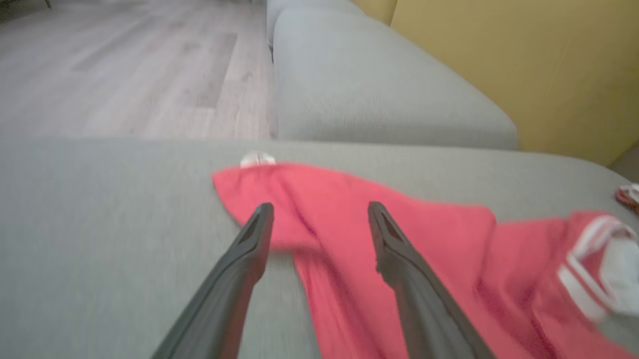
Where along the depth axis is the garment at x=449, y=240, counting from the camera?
195 mm

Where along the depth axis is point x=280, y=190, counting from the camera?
232 mm

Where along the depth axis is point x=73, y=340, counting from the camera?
135 mm

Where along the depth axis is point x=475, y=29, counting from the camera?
775 mm

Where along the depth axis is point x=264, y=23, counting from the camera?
2204 mm

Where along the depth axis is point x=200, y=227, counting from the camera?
201 mm

